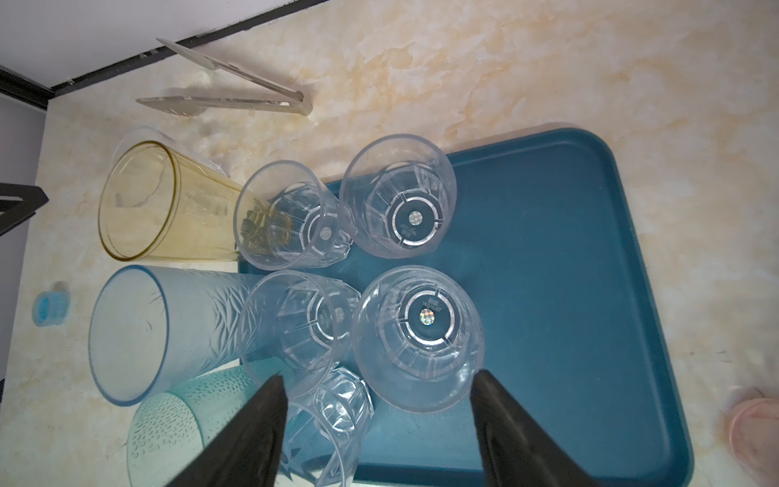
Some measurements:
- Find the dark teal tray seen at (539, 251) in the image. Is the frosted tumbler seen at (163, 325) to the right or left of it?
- left
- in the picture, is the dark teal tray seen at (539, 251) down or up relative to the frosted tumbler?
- up
